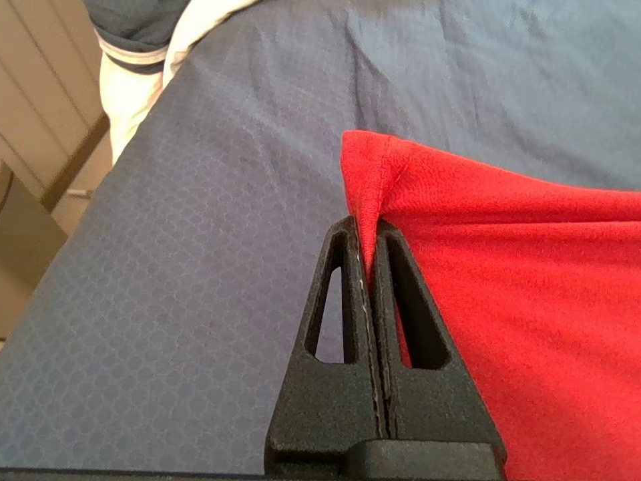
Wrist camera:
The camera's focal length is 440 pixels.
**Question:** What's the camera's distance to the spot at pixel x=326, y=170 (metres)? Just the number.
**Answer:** 0.250

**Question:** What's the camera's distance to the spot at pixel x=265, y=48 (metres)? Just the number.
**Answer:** 0.345

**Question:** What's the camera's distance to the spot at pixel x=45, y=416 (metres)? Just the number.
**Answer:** 0.171

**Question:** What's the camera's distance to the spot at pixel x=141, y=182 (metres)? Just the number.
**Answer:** 0.258

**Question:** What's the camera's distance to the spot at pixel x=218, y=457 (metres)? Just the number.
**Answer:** 0.155

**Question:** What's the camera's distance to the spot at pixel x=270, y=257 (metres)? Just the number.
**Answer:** 0.212

